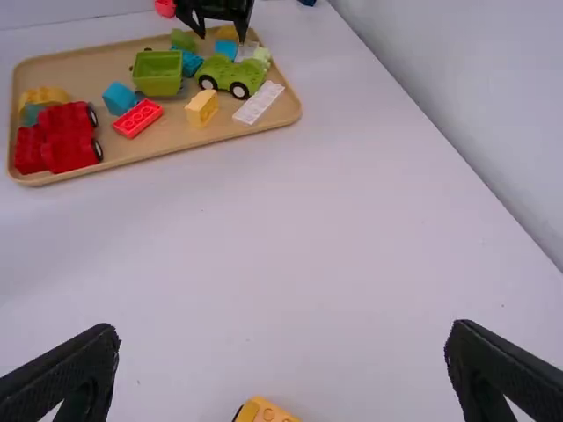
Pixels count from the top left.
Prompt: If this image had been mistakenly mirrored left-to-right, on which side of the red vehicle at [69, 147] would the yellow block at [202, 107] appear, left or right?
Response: left

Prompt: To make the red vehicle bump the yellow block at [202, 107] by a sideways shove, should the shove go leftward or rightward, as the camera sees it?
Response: rightward

